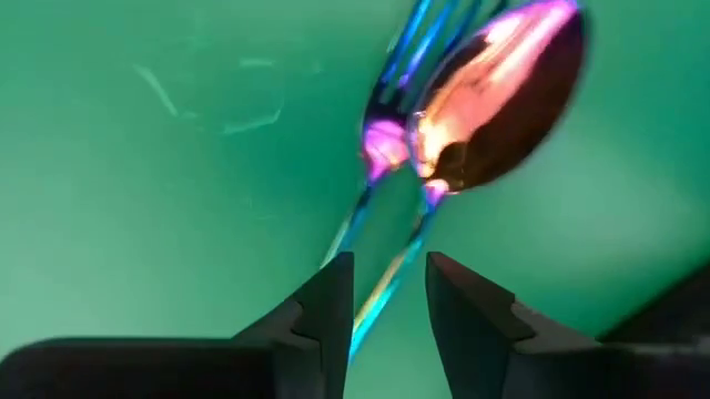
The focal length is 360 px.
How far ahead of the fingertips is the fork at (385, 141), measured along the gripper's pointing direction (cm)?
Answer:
2.6 centimeters.
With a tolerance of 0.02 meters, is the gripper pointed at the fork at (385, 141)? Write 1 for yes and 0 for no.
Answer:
0
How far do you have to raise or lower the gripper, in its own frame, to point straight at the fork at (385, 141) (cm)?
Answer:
3.2 centimeters up.
